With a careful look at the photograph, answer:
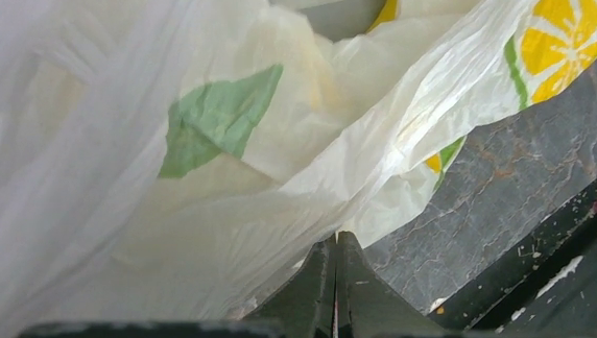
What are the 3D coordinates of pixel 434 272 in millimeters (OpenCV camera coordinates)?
(73, 56, 234)

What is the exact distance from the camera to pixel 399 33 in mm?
173

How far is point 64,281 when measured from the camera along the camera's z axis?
0.162 metres

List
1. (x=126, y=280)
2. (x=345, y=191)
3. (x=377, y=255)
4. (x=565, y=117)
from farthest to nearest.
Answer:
(x=565, y=117) → (x=377, y=255) → (x=126, y=280) → (x=345, y=191)

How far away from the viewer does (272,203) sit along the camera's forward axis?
161 millimetres

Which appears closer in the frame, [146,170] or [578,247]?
[146,170]

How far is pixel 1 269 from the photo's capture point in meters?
0.151

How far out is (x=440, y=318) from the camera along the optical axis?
24.4 centimetres

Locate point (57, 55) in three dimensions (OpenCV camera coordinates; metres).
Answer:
(-0.078, -0.037, 0.157)

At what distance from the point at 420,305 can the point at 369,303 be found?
159mm

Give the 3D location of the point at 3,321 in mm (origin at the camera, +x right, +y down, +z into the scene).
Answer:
(-95, 50, 154)

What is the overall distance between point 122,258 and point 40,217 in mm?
31

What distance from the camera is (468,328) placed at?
0.826ft

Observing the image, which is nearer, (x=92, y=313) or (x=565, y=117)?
(x=92, y=313)

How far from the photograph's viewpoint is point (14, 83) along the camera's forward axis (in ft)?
0.518

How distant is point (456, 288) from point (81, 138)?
19.2 centimetres

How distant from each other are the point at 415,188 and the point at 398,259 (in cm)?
5.1

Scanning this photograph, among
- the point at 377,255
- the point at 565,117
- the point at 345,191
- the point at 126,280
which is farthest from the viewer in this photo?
the point at 565,117

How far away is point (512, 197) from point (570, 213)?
0.070m

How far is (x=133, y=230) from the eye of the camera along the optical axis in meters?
0.171

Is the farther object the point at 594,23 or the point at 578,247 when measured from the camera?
the point at 578,247

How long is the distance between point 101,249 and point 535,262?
25.1 centimetres

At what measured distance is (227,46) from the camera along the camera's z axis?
0.158 m
